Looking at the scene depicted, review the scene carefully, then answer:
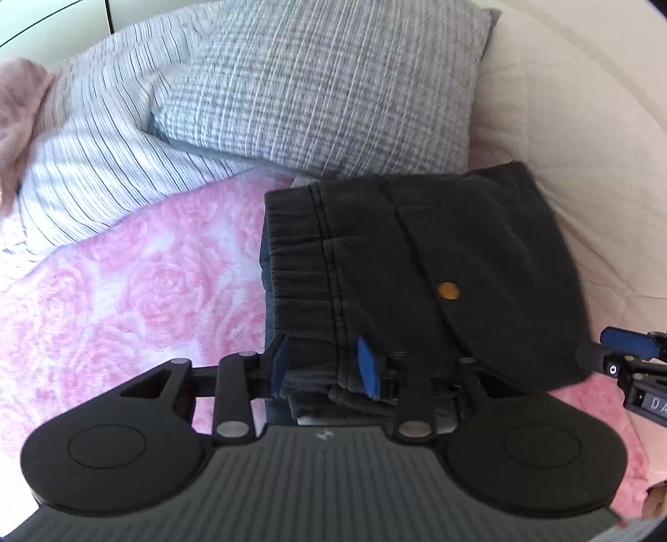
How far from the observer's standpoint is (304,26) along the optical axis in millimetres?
280

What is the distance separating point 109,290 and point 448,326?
1.213 ft

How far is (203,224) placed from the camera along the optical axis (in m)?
0.376

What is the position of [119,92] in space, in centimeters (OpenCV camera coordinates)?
(-30.7, -25.8, 33.8)

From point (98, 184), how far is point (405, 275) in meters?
0.357

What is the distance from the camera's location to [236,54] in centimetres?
28.9

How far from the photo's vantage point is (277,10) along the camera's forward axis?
0.908 feet

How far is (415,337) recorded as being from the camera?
20.4 centimetres

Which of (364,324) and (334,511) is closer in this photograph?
(334,511)

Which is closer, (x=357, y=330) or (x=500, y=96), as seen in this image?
(x=357, y=330)

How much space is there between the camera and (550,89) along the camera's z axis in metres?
0.304

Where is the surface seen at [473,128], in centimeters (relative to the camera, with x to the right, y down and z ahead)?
(23.0, -21.2, 41.2)

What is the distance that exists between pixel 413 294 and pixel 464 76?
30.4 centimetres

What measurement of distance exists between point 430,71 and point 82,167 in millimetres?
435

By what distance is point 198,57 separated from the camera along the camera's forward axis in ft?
0.984

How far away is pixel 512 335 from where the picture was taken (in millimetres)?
210

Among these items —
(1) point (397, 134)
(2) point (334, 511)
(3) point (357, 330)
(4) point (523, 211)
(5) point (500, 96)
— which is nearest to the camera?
(2) point (334, 511)

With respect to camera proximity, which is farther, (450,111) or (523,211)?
(450,111)

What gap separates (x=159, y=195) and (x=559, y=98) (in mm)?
560

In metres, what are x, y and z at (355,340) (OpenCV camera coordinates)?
(0.020, 0.048, 0.195)

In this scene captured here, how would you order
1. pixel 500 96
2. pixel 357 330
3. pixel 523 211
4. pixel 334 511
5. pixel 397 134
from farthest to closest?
pixel 500 96 > pixel 397 134 > pixel 523 211 > pixel 357 330 > pixel 334 511

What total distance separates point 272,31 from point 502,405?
0.387m

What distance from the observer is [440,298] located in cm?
22.1
